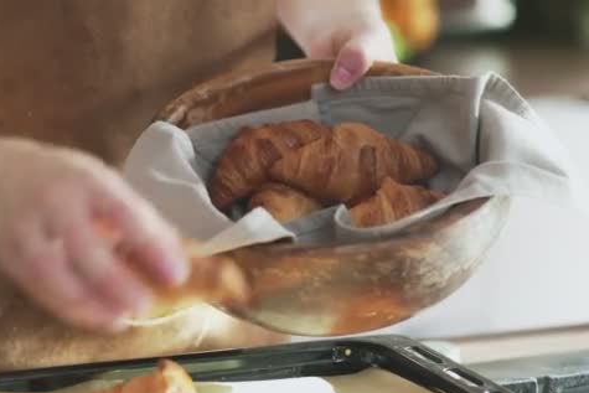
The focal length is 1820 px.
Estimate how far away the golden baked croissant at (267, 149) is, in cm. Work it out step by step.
Edges: (216, 207), (316, 121)
True size ~ 9.5 cm
Apparent size = sqrt((316 - 216)**2 + (207 - 121)**2) = 132 px
Depth = focal length * true size / apparent size = 1820 * 9.5 / 132 = 131.0 cm
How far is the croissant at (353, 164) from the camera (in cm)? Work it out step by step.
Edges: (269, 172), (436, 166)
True size ~ 12.0 cm
Apparent size = sqrt((436 - 269)**2 + (172 - 166)**2) = 167 px
Depth = focal length * true size / apparent size = 1820 * 12.0 / 167 = 130.8 cm
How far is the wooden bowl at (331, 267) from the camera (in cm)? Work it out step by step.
Edges: (231, 310), (504, 210)
True size ~ 19.0 cm
Apparent size = sqrt((504 - 231)**2 + (310 - 210)**2) = 291 px
Depth = focal length * true size / apparent size = 1820 * 19.0 / 291 = 118.8 cm
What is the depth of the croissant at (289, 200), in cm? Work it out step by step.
Edges: (248, 202), (322, 208)
True size ~ 5.3 cm
Apparent size = sqrt((322 - 248)**2 + (208 - 202)**2) = 74 px
Depth = focal length * true size / apparent size = 1820 * 5.3 / 74 = 130.4 cm
